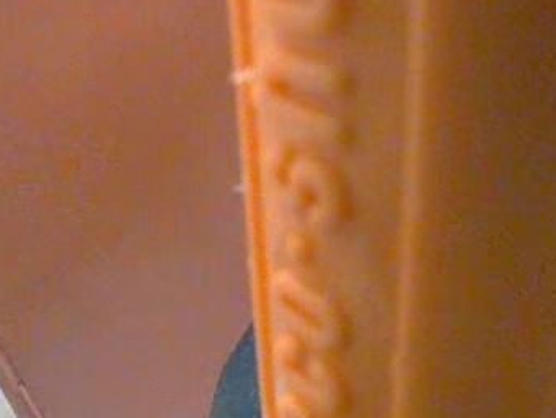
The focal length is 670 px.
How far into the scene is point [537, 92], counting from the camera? 4.3 cm
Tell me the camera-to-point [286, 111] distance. 5.4 cm
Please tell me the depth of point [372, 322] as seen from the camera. 5.6 cm
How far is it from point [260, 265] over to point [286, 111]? 1.7 cm
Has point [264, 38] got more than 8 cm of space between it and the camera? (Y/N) N
